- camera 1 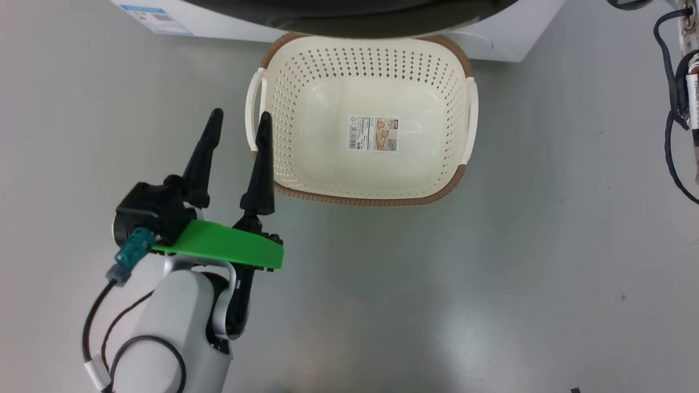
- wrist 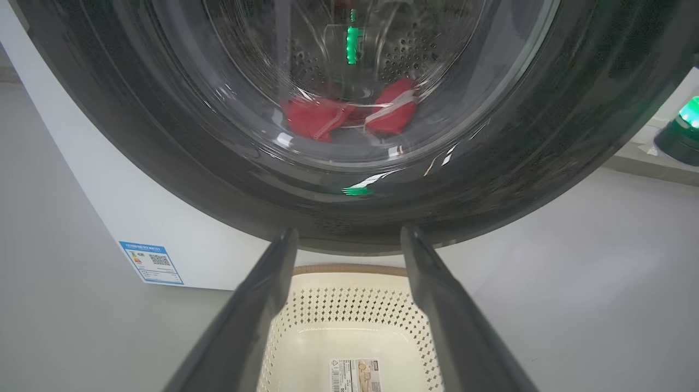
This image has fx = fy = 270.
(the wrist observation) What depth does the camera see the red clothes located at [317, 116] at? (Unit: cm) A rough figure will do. 31 centimetres
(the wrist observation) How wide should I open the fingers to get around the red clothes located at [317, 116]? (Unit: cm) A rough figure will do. 7 centimetres
